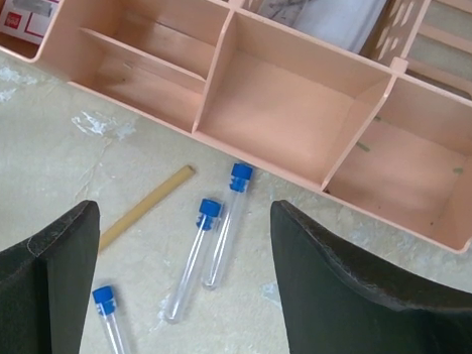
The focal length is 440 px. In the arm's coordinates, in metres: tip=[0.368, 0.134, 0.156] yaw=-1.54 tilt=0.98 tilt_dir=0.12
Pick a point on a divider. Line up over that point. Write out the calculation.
Divider: at (278, 97)
Where the gripper would land: (212, 204)
Error right in the image ≈ 0.041 m
Error up in the image ≈ 0.065 m
Image right, in the arm's axes = (cos(yaw), sin(yaw)) = (cos(-1.54), sin(-1.54)) = (0.031, -1.000)
Image up, in the arm's axes = (-sin(yaw), cos(yaw)) = (1.000, 0.031)
Move = error right × image right + error up × image up = 0.041 × (0.031, -1.000) + 0.065 × (1.000, 0.031) = (0.066, -0.039) m
Target = tip + move = (0.368, 0.134) + (0.066, -0.039) = (0.434, 0.095) m
Distance to move = √(0.066² + (-0.039)²) = 0.077 m
Already lined up (within 0.02 m)? 0.077 ≥ 0.02, so no
